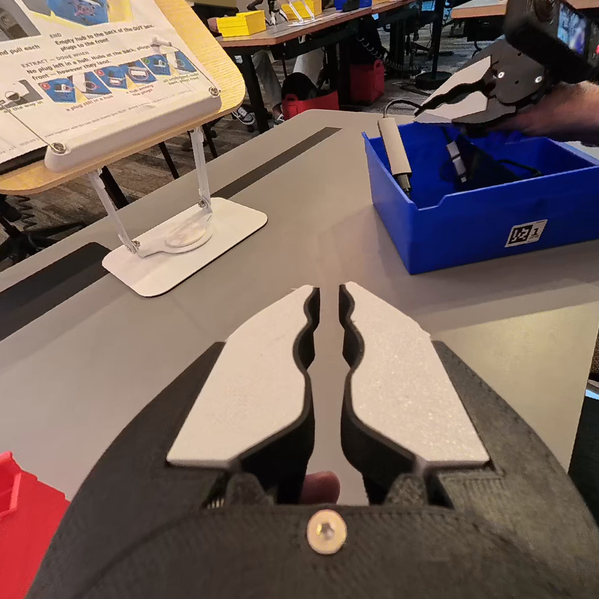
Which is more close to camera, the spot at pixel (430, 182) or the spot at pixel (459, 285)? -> the spot at pixel (459, 285)
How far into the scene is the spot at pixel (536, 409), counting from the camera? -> 234 millimeters
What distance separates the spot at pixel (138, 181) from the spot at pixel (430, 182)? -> 2784 millimeters
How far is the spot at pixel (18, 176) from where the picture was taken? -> 332 millimeters
